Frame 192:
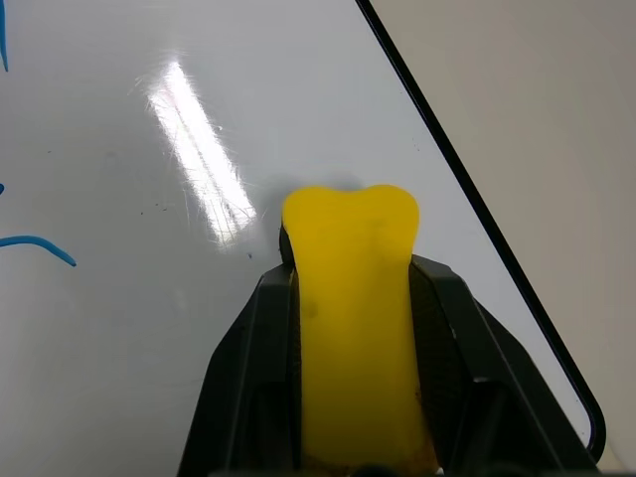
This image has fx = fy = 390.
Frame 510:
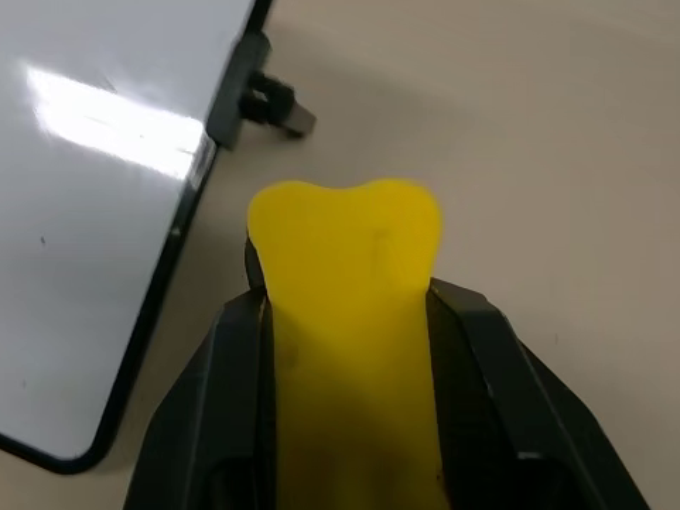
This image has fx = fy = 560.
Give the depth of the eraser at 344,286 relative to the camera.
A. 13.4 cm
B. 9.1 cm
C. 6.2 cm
B. 9.1 cm
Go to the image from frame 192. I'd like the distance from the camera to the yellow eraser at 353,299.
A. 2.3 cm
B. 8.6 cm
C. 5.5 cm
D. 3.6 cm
B. 8.6 cm
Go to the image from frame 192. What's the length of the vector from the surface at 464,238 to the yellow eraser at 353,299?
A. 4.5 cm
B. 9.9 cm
A. 4.5 cm
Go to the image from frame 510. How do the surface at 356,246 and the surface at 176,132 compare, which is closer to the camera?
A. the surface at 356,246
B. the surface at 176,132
A. the surface at 356,246
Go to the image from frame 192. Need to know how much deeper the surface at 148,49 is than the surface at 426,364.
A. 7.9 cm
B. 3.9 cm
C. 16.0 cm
B. 3.9 cm
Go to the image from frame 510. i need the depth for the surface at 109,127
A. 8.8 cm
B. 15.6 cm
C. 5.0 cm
B. 15.6 cm
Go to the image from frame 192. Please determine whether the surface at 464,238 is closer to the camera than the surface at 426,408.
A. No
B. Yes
A. No
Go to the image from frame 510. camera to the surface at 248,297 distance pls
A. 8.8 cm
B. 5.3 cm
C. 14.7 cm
A. 8.8 cm
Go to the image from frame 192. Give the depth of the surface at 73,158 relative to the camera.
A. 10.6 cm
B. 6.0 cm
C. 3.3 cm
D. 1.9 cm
A. 10.6 cm
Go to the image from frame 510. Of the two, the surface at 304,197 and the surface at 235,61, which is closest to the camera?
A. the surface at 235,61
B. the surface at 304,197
B. the surface at 304,197
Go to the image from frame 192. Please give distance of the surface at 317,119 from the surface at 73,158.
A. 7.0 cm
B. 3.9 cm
A. 7.0 cm
